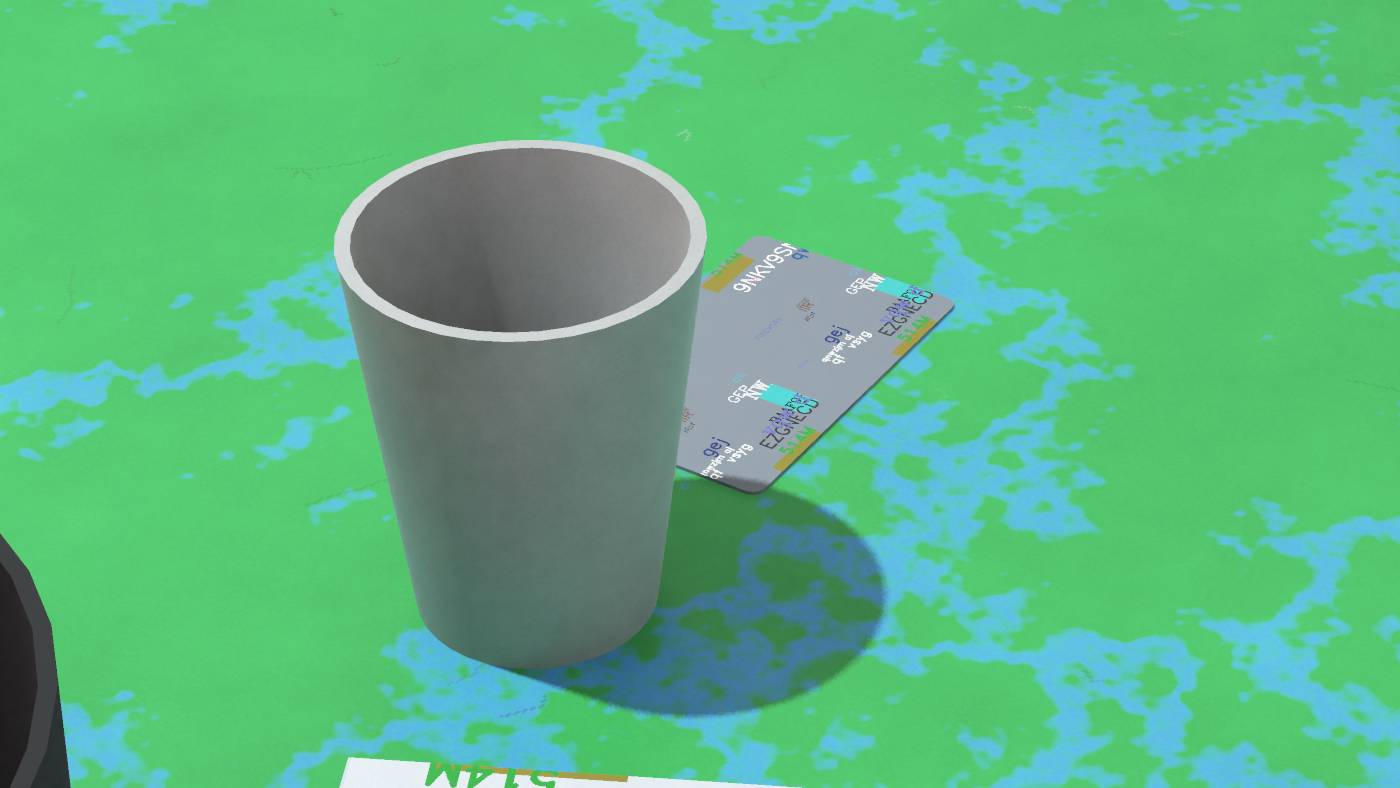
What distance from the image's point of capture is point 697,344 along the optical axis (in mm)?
763

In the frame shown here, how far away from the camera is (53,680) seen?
0.53m

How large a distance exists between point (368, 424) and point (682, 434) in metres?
0.07

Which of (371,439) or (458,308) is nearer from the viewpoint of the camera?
(458,308)

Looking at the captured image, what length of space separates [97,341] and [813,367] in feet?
0.53

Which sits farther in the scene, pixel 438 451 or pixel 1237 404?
pixel 1237 404

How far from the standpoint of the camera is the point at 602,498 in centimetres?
64.7

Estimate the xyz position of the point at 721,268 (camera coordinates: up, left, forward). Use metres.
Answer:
(0.029, -0.005, 0.788)

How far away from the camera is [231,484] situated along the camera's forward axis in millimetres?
724

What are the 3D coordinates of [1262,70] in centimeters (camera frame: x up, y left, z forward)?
(8.1, -14.1, 86.1)

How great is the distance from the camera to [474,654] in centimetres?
67.5

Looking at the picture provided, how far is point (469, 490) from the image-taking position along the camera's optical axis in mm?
643

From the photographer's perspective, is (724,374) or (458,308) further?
(724,374)

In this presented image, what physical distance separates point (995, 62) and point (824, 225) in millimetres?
88

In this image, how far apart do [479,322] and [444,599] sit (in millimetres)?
57

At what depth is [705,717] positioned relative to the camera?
66.1 centimetres

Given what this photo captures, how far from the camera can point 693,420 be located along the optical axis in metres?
0.74
